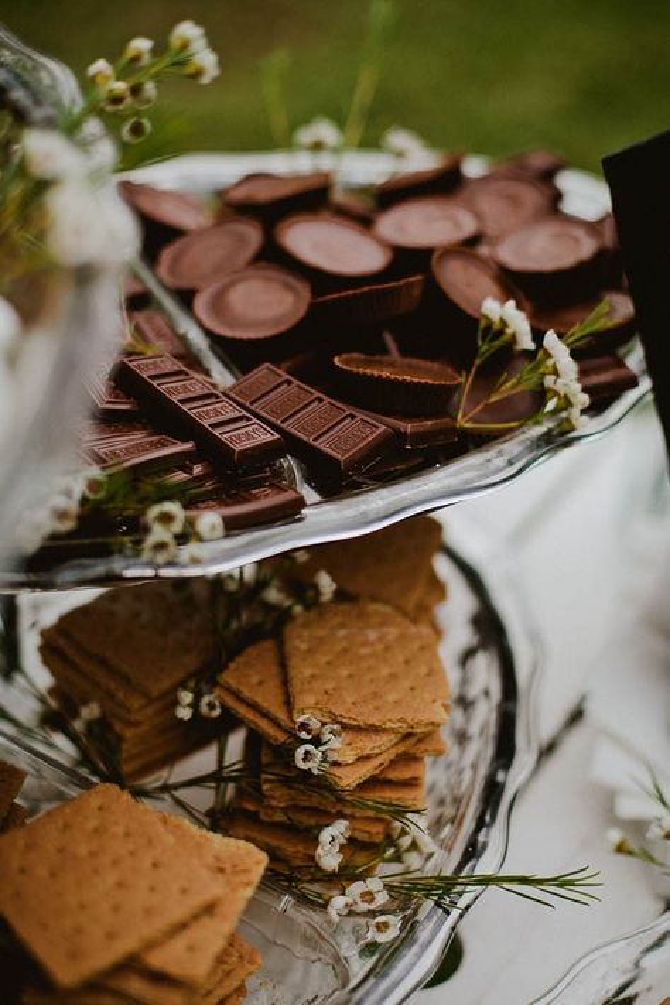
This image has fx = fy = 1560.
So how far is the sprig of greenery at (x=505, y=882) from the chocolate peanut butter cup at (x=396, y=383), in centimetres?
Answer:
Roughly 16.8 cm in a straight line.
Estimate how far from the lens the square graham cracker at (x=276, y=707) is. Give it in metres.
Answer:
About 0.522 m from the camera.
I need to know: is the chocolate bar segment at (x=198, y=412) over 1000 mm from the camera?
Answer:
no
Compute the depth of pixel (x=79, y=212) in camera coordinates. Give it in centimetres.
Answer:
Somewhere near 39.6 cm.
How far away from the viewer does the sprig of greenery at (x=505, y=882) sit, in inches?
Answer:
Depth: 20.1 in.
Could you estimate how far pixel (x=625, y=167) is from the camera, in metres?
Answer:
Somewhere near 0.522 m.
